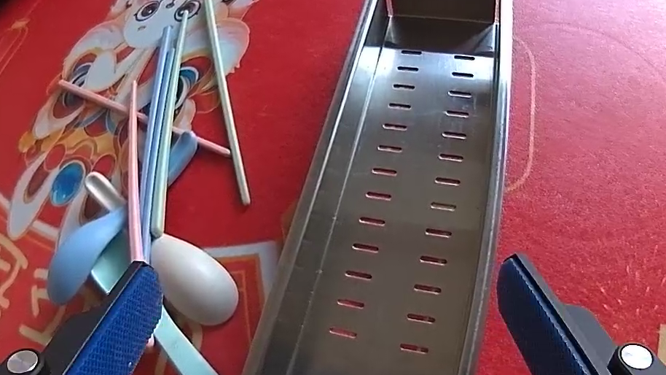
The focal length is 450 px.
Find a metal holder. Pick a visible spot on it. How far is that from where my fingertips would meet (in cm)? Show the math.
Where the fingertips would meet: pixel (328, 272), depth ≈ 12.9 cm
Metal holder: pixel (370, 326), depth ≈ 21.5 cm
Ahead = object depth - fingertip depth = 21.5 - 12.9 = 8.6 cm
Right of the fingertips ≈ 2.2 cm
Down from the fingertips ≈ 5.4 cm
Total distance = sqrt(ahead^2 + right^2 + down^2) = sqrt(8.6^2 + 2.2^2 + 5.4^2) = 10.4 cm
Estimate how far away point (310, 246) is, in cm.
21.9
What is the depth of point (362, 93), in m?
0.28
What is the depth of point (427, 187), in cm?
24.9
